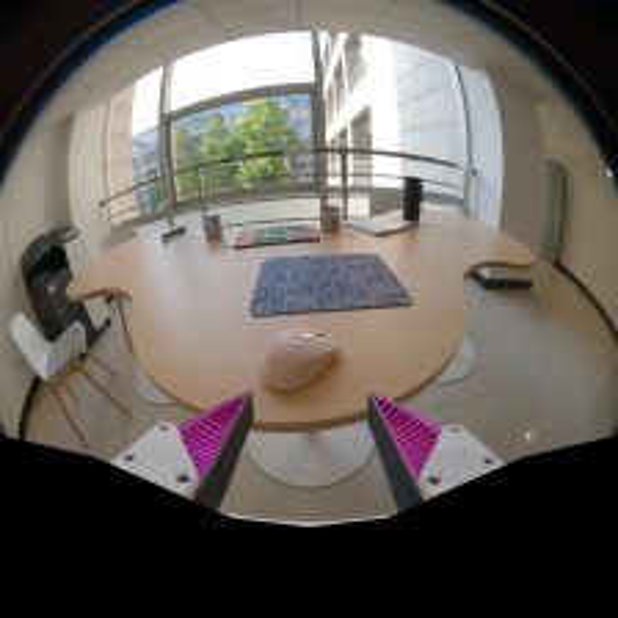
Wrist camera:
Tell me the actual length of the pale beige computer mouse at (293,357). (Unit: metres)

My estimate is 0.095 m.

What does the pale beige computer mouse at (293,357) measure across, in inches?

It's about 2.6 in across.

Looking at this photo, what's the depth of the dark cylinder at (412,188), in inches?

35.2 in or so.

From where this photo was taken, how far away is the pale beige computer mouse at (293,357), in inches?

Close to 11.1 in.

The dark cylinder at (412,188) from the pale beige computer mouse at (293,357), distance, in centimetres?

Estimated: 96.5 cm.

